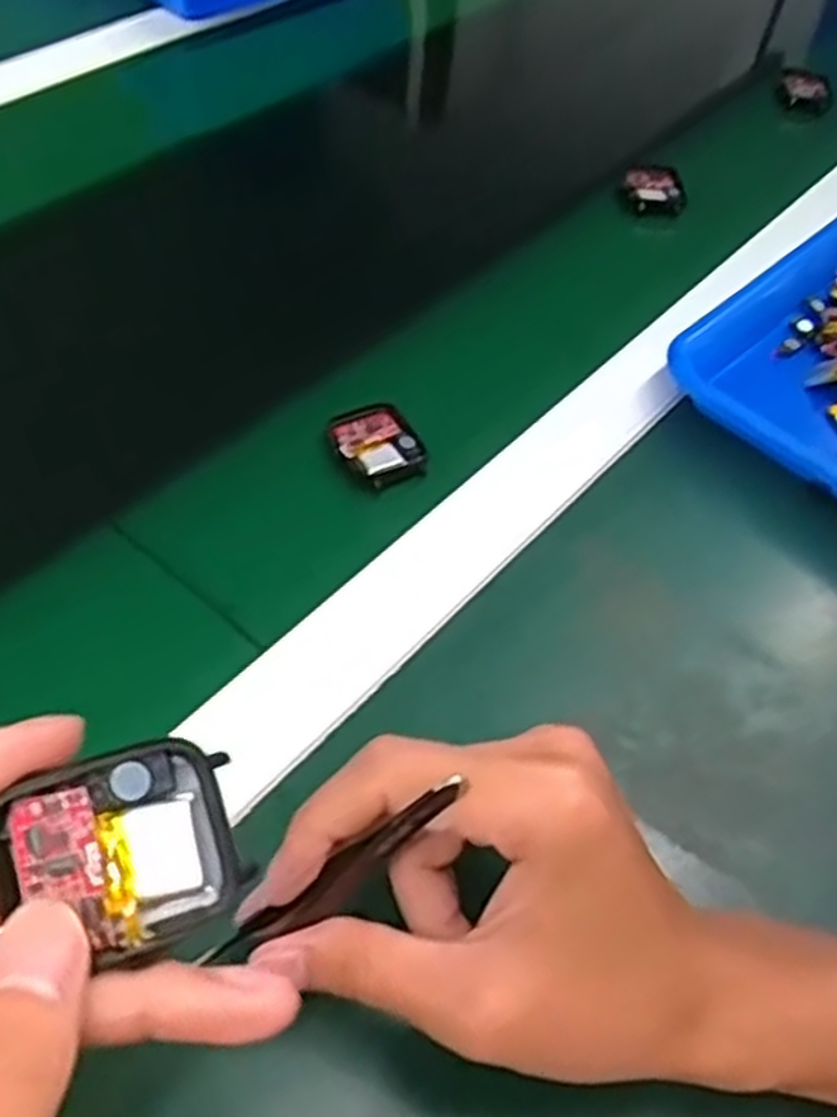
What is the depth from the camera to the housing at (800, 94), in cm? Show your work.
Edge pixels: (774, 92), (832, 92)
True size across the line of sight ≈ 4.3 cm
Apparent size = 832 - 774 = 58 px
Focal length ≈ 990 px
Distance from the camera = focal length * true size / apparent size = 990 * 4.3 / 58 = 73.4 cm
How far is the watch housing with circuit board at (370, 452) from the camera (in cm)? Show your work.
Edge pixels: (338, 459), (414, 429)
True size across the line of sight ≈ 3.7 cm
Apparent size = sqrt((414 - 338)^2 + (459 - 429)^2) = 82 px
Distance from the camera = focal length * true size / apparent size = 990 * 3.7 / 82 = 44.7 cm
